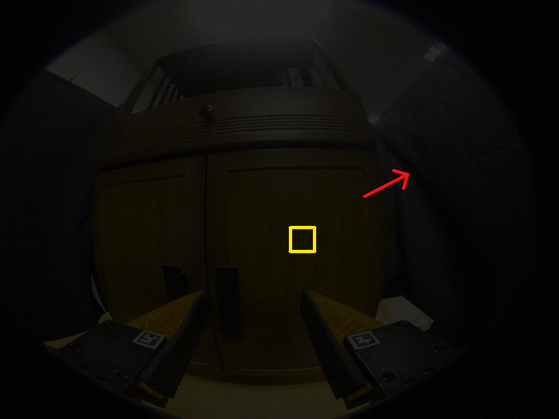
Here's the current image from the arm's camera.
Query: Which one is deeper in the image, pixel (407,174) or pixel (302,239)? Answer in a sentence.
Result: Of pixel (302,239) and pixel (407,174), the one sitting further away is pixel (407,174).
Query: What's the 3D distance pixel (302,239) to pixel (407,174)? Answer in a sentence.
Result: The Euclidean distance from pixel (302,239) to pixel (407,174) measures 101.4 cm.
